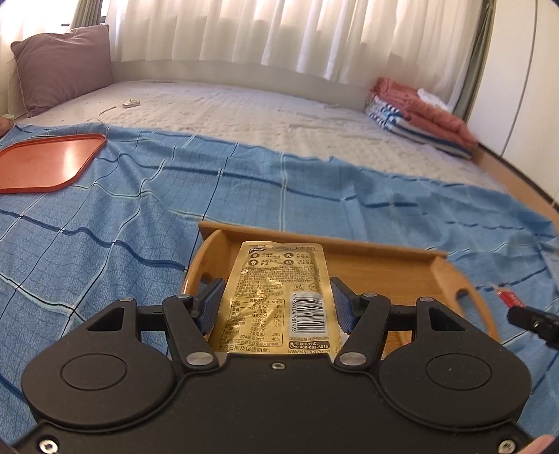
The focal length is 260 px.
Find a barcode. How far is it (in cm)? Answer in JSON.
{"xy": [307, 309], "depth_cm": 12.2}
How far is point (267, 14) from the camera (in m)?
1.042
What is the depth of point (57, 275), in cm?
20.4
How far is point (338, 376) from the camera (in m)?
0.054
